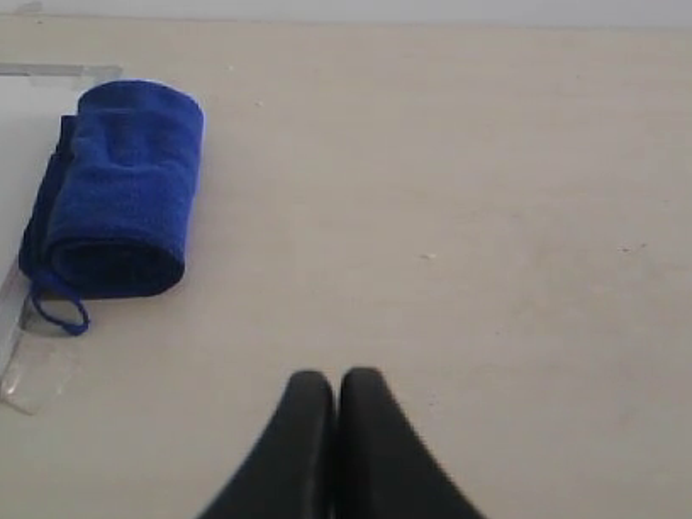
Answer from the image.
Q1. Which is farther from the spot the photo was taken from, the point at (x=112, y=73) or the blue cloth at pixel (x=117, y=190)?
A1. Of the point at (x=112, y=73) and the blue cloth at pixel (x=117, y=190), the one sitting further away is the point at (x=112, y=73).

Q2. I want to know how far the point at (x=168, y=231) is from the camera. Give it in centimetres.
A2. The point at (x=168, y=231) is at a depth of 39.2 cm.

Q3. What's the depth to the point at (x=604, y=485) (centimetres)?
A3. The z-distance from the camera to the point at (x=604, y=485) is 32.7 cm.

